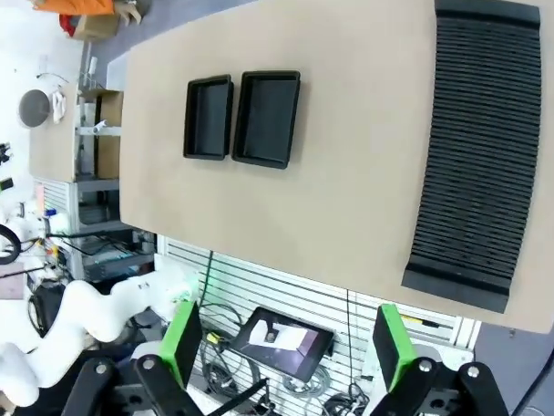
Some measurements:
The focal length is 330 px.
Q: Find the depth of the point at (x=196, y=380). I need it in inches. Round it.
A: 44 in.
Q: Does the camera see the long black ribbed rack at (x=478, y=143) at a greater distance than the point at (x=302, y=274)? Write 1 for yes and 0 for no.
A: 0
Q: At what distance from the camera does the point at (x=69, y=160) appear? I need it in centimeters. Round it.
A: Looks like 158 cm.
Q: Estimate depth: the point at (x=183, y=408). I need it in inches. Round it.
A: The camera is 3 in from the point at (x=183, y=408).
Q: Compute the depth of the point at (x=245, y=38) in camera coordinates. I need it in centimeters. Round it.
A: Depth: 67 cm.
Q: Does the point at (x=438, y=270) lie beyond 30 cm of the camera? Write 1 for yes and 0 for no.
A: 1
